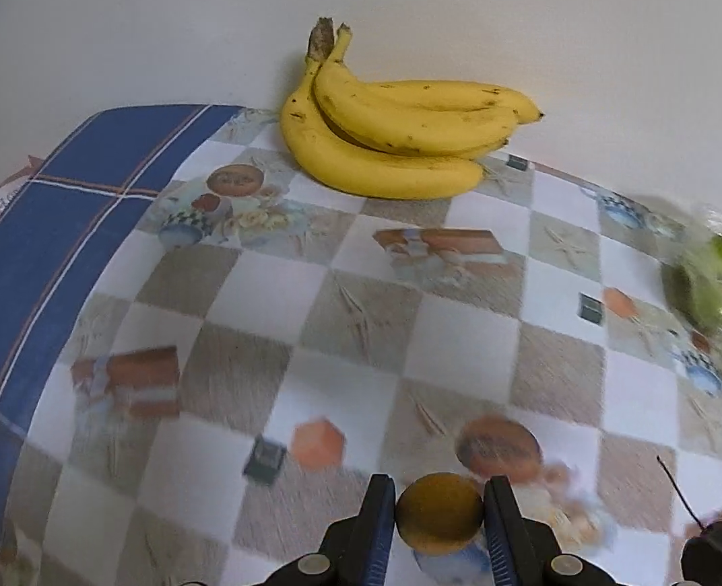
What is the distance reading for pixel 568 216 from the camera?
33.3 cm

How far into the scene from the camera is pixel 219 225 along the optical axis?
1.032 feet

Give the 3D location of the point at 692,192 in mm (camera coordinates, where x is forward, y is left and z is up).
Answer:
(319, -328, 126)

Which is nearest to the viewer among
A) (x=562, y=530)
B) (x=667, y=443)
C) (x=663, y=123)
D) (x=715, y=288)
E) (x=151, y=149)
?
(x=562, y=530)

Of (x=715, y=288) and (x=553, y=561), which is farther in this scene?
(x=715, y=288)

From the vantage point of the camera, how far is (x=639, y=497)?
19.3 centimetres

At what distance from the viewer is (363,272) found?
0.936ft

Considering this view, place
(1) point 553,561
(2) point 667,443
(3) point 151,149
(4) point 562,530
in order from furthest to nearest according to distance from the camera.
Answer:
(3) point 151,149
(2) point 667,443
(4) point 562,530
(1) point 553,561

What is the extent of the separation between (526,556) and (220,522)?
0.599 feet

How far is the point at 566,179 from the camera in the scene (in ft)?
1.198

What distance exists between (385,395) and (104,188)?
351 millimetres

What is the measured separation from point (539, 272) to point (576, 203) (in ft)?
0.362

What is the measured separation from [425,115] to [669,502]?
1.077 ft

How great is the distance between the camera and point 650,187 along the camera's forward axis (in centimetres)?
34.1

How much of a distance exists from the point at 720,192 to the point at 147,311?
529mm

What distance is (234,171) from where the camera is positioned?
352 mm

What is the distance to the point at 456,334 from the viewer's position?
0.258 meters

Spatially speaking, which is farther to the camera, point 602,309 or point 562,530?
point 602,309

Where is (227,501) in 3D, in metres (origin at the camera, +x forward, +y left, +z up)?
(0.200, 0.078, -0.110)

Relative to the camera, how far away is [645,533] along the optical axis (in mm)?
179

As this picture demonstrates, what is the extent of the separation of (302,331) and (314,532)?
0.399 feet

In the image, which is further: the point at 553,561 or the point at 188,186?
the point at 188,186

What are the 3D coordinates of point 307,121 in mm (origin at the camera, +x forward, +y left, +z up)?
(313, 47, 139)
